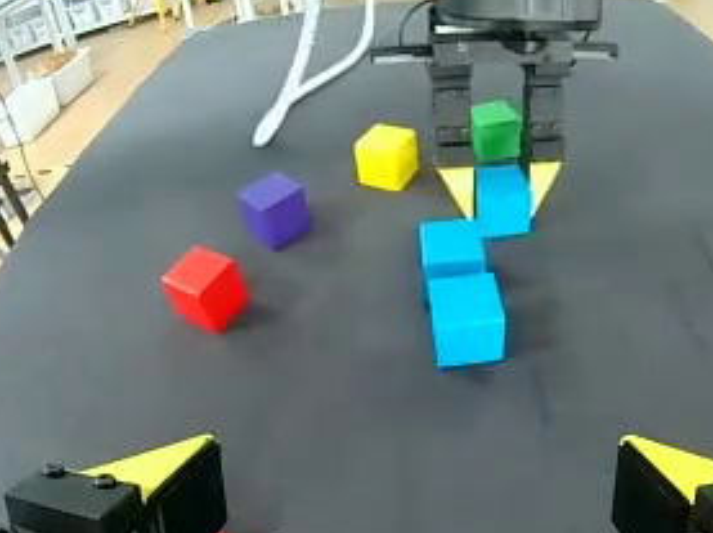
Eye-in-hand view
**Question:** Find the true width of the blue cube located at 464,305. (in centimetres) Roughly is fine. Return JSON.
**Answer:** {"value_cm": 3}

